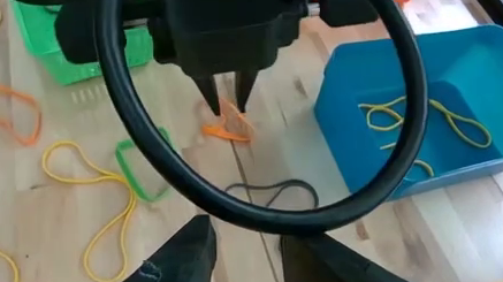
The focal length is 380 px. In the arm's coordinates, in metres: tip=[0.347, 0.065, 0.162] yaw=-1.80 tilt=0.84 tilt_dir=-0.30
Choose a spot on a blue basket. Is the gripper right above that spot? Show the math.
Blue basket: at (488, 82)
Going straight down, the gripper lands at: (252, 233)
Error right in the picture ~ 0.262 m
Error up in the picture ~ 0.205 m
Picture right, in the arm's axes = (cos(yaw), sin(yaw)) = (cos(-1.80), sin(-1.80)) = (-0.227, -0.974)
Picture up, in the arm's axes = (-sin(yaw), cos(yaw)) = (0.974, -0.227)
Move = error right * picture right + error up * picture up = 0.262 * (-0.227, -0.974) + 0.205 * (0.974, -0.227) = (0.140, -0.302) m
New position = tip + move = (0.347, 0.065) + (0.140, -0.302) = (0.487, -0.237) m
Distance to move = sqrt(0.140**2 + (-0.302)**2) = 0.333 m
Lined up (within 0.02 m)? 0.333 >= 0.02, so no
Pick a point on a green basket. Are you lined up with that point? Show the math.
Green basket: at (36, 18)
Going straight down, the gripper lands at: (252, 233)
Error right in the picture ~ -0.172 m
Error up in the picture ~ 0.258 m
Picture right, in the arm's axes = (cos(yaw), sin(yaw)) = (cos(-1.80), sin(-1.80)) = (-0.227, -0.974)
Picture up, in the arm's axes = (-sin(yaw), cos(yaw)) = (0.974, -0.227)
Move = error right * picture right + error up * picture up = -0.172 * (-0.227, -0.974) + 0.258 * (0.974, -0.227) = (0.290, 0.109) m
New position = tip + move = (0.347, 0.065) + (0.290, 0.109) = (0.637, 0.174) m
Distance to move = sqrt(0.290**2 + 0.109**2) = 0.310 m
Lined up (within 0.02 m)? 0.310 >= 0.02, so no
